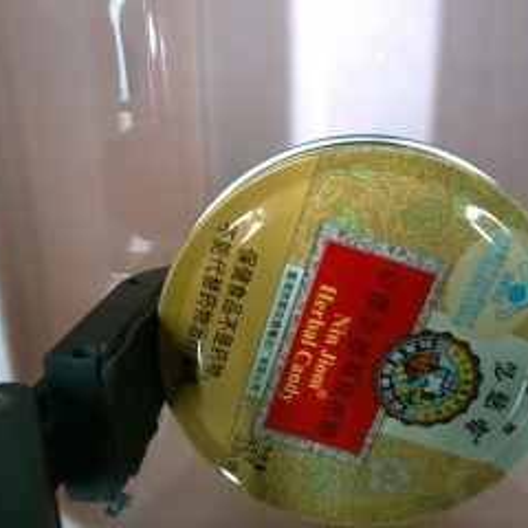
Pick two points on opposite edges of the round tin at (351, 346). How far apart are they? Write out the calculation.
Actual size: about 6.1 cm
Opposite edges: (224, 474), (505, 192)
Size in pixels = sqrt((505 - 224)^2 + (474 - 192)^2) = 398 px
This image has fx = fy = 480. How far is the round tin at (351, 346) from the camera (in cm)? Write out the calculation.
Distance from the camera = focal length * actual size / size in pixels = 480 * 6.1 / 398 = 7.4 cm
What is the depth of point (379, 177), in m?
0.064
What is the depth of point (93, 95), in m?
0.191
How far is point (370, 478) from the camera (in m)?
0.077
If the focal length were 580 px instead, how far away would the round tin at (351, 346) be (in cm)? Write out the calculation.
Distance from the camera = focal length * actual size / size in pixels = 580 * 6.1 / 398 = 8.9 cm
